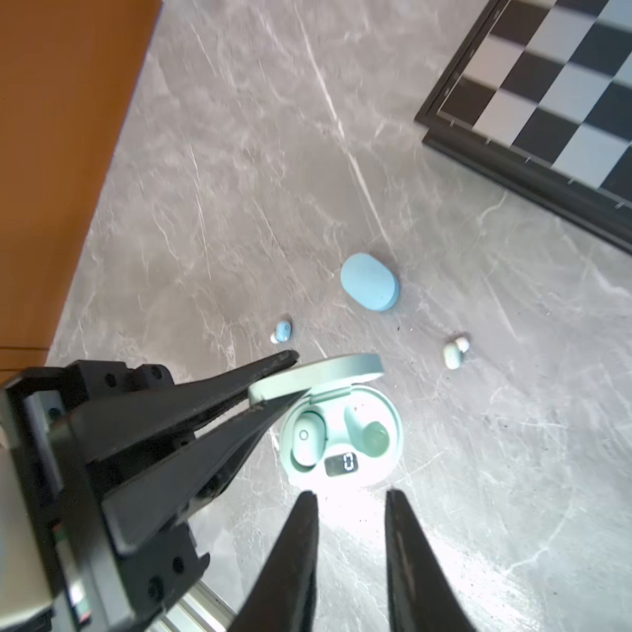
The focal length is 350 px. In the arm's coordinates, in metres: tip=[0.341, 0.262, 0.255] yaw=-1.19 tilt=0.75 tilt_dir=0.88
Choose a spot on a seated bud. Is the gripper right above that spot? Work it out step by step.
Seated bud: at (308, 438)
Going straight down, the gripper lands at: (407, 456)
Offset right in the picture ≈ -0.042 m
Offset up in the picture ≈ 0.006 m
Picture right, in the arm's axes = (cos(yaw), sin(yaw)) = (cos(-1.19), sin(-1.19)) = (0.372, -0.928)
Picture up, in the arm's axes = (-sin(yaw), cos(yaw)) = (0.928, 0.372)
Move = offset right × picture right + offset up × picture up = -0.042 × (0.372, -0.928) + 0.006 × (0.928, 0.372) = (-0.010, 0.041) m
Goal = tip + move = (0.341, 0.262) + (-0.010, 0.041) = (0.331, 0.303) m
Distance to move = √((-0.010)² + 0.041²) = 0.042 m
Lined up (within 0.02 m)? 0.042 ≥ 0.02, so no
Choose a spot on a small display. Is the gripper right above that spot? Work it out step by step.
Small display: at (342, 462)
Going straight down, the gripper lands at: (407, 456)
Offset right in the picture ≈ -0.029 m
Offset up in the picture ≈ -0.005 m
Picture right, in the arm's axes = (cos(yaw), sin(yaw)) = (cos(-1.19), sin(-1.19)) = (0.372, -0.928)
Picture up, in the arm's axes = (-sin(yaw), cos(yaw)) = (0.928, 0.372)
Move = offset right × picture right + offset up × picture up = -0.029 × (0.372, -0.928) + (-0.005) × (0.928, 0.372) = (-0.015, 0.025) m
Goal = tip + move = (0.341, 0.262) + (-0.015, 0.025) = (0.326, 0.287) m
Distance to move = √((-0.015)² + 0.025²) = 0.029 m
Lined up (within 0.02 m)? 0.029 ≥ 0.02, so no
